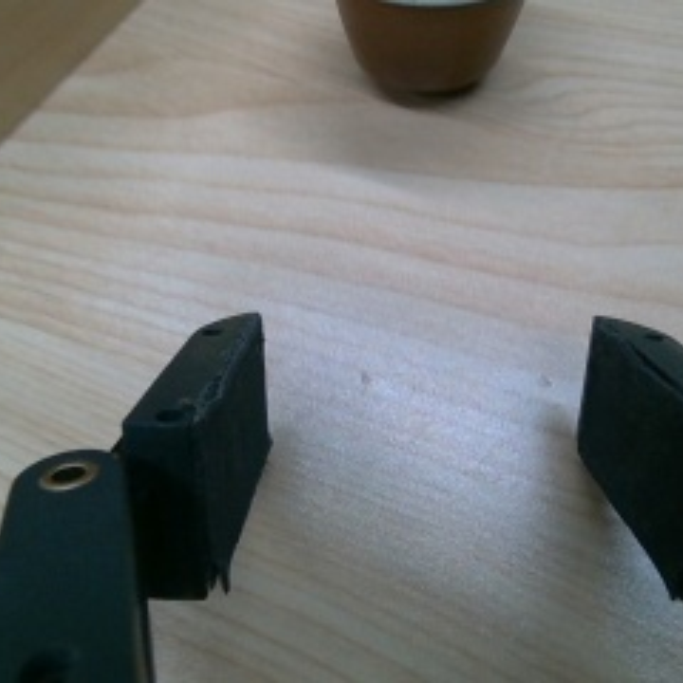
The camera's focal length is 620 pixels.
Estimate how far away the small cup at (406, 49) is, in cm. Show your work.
Real size ≈ 3.5 cm
Edge pixels: (354, 49), (502, 49)
Size in the image = 502 - 354 = 148 px
Depth = focal length × real size / size in the image = 620 × 3.5 / 148 = 14.7 cm
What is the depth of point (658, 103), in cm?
15.2
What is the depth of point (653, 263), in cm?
12.8
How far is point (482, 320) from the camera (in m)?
0.12
